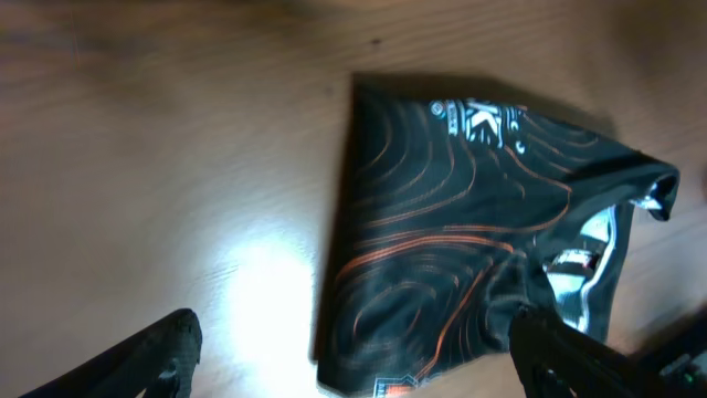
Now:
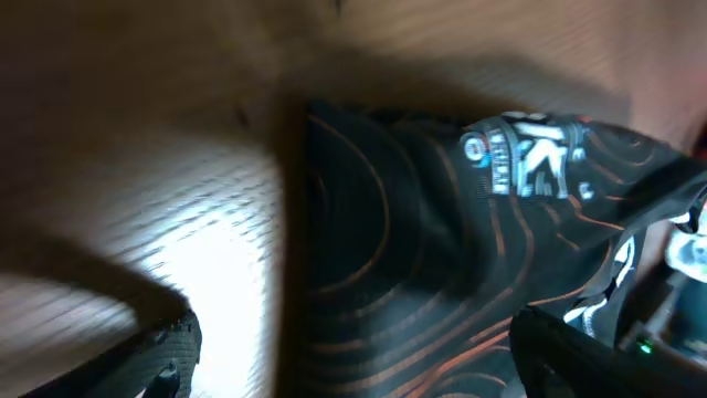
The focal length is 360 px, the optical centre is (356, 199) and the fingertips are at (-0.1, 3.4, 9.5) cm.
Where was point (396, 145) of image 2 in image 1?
[395, 102]
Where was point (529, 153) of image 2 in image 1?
[473, 116]
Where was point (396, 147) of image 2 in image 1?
[395, 103]
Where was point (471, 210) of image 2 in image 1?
[435, 140]
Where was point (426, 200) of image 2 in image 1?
[410, 131]
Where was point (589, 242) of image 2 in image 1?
[536, 189]
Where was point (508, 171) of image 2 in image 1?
[458, 123]
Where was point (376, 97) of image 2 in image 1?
[397, 90]
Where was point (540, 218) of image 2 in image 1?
[483, 155]
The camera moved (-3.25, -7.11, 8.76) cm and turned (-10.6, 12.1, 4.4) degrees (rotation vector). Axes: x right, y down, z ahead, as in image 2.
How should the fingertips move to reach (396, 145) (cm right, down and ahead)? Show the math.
In image 1: (395, 102)
Lens distortion: small
Without the rotation = (395, 102) rotated by (10.6, -12.1, -4.4) degrees = (308, 26)
Shift in y = 26 - 145 = -119 px
Pixels from centre = 26 - 199 = -173 px
Depth = (focal length * move down - pixels from centre * move ahead) / shift = (360 * (-7.11) - (-173) * 8.76) / (-119) = (-2559.6 - (-1515.48)) / (-119) = -1044.12 / (-119) = 8.8 cm
Right of the camera = (x - centre x) * depth / focal length = (396 - 356) * 8.8 / 360 = 1.0 cm
Down from the camera = (y - centre y) * depth / focal length = (145 - 199) * 8.8 / 360 = -1.3 cm
From the fingertips = (right, down, depth) - fingertips = (1.0, -1.3, 8.8) - (-0.1, 3.4, 9.5) = (1.1, -4.7, -0.7) cm
Would closing now pinch that exact spot? no
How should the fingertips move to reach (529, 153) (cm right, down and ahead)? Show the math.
In image 1: (473, 116)
Lens distortion: small
Without the rotation = (473, 116) rotated by (10.6, -12.1, -4.4) degrees = (388, 41)
Shift in x = 388 - 529 = -141 px
Pixels from centre = 388 - 356 = 32 px
Depth = (focal length * move right - pixels from centre * move ahead) / shift = (360 * (-3.25) - 32 * 8.76) / (-141) = (-1170 - 280.32) / (-141) = -1450.32 / (-141) = 10.3 cm
Right of the camera = (x - centre x) * depth / focal length = (529 - 356) * 10.3 / 360 = 4.9 cm
Down from the camera = (y - centre y) * depth / focal length = (153 - 199) * 10.3 / 360 = -1.3 cm
From the fingertips = (right, down, depth) - fingertips = (4.9, -1.3, 10.3) - (-0.1, 3.4, 9.5) = (5.0, -4.7, 0.8) cm
Would closing now pinch that exact spot? no
